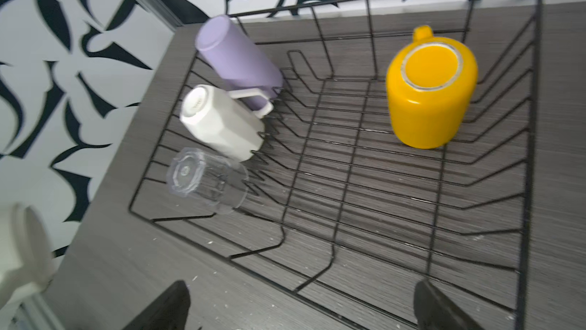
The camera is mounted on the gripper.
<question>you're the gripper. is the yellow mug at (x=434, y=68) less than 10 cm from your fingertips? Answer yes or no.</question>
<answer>no</answer>
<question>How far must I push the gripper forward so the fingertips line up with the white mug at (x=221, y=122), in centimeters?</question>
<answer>24.2</answer>
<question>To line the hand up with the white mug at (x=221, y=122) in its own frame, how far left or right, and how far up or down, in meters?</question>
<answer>left: 0.115; down: 0.021</answer>
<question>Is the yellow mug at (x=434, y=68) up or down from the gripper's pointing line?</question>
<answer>up</answer>
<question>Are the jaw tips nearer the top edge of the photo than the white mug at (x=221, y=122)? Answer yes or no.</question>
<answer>no</answer>
